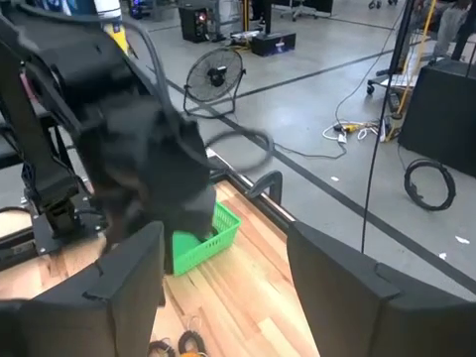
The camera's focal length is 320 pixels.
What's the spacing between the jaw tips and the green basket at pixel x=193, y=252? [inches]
17.5 in
